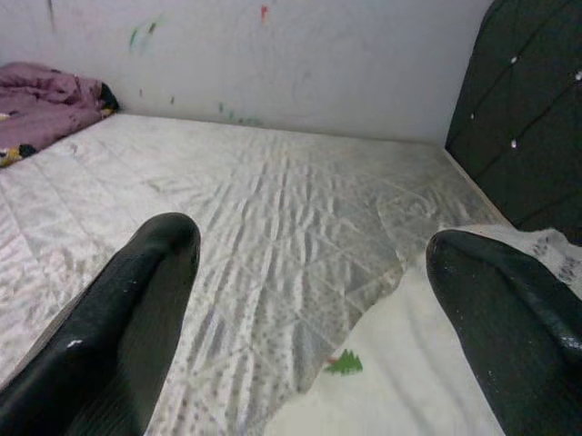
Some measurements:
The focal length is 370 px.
Looking at this photo, is the spot at pixel (505, 252) or the spot at pixel (378, 183) farther from where the picture was taken? Answer in a sentence.
Answer:
The spot at pixel (378, 183) is the more distant one.
From the camera's point of view, which is nearer: the spot at pixel (236, 408) or the spot at pixel (82, 98)? Tell me briefly.
Answer:
the spot at pixel (236, 408)
How far does the spot at pixel (82, 98) sit from the spot at pixel (52, 75) (inches)? Tell me briefly.
Answer:
~5.9 in
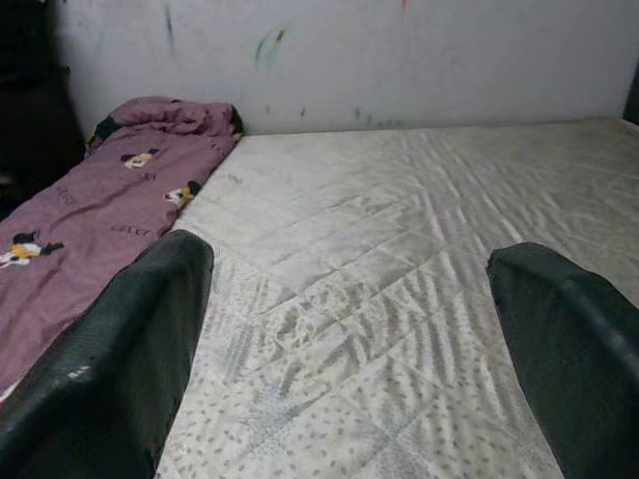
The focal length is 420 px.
Looking at this photo, is the spot at pixel (324, 199) or the spot at pixel (122, 296) farther from where the picture was taken? Answer in a sentence.
Answer:
The spot at pixel (324, 199) is the more distant one.
From the camera's point of view, which is nearer: the spot at pixel (354, 418) or the spot at pixel (200, 216)? Tell me briefly.
Answer:
the spot at pixel (354, 418)
How far does the spot at pixel (354, 418) sit from the spot at pixel (211, 15) (inches)? Tell me briefly.
Answer:
~48.8 in
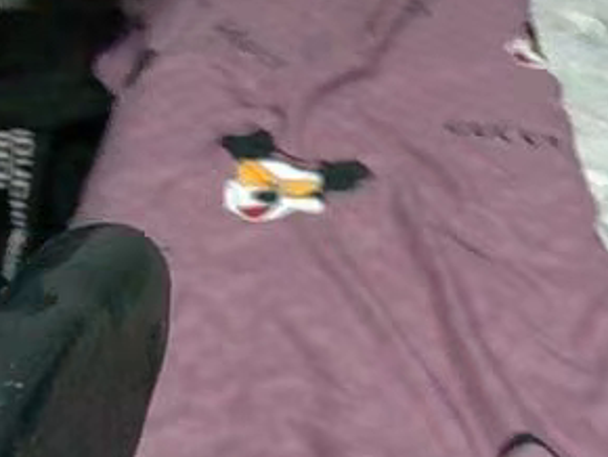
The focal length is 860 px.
Looking at this photo, is the spot at pixel (300, 95) or the spot at pixel (474, 277) farther from where the picture was taken? Answer in a sentence.
Answer:
The spot at pixel (300, 95) is the more distant one.
From the camera's point of view, which is nearer: the spot at pixel (244, 30) or the spot at pixel (107, 74)? Tell me briefly.
Answer:
the spot at pixel (244, 30)
How far does the spot at pixel (300, 95) sit from the spot at pixel (474, 277) (inches)? Tell me briefly.
Answer:
~11.7 in
